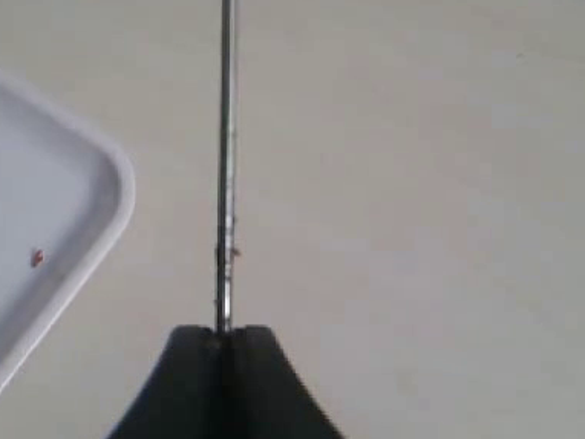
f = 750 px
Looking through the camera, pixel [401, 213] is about 12.3 in away.
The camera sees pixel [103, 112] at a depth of 12.3 in.
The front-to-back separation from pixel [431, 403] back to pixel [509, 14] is 2.8 in.
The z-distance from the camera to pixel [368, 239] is 12.0 in.
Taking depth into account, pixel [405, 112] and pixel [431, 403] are 4.8 in apart.
